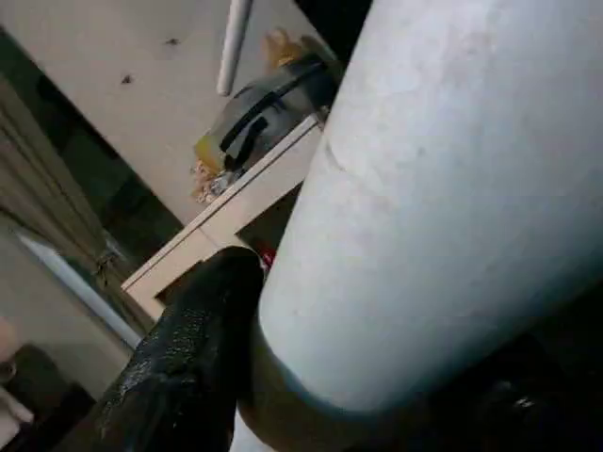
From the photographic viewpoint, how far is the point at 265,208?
0.681 meters

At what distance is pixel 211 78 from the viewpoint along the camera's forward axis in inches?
36.32

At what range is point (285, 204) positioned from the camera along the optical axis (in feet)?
2.269

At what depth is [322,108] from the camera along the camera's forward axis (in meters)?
0.664

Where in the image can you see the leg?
(443, 216)
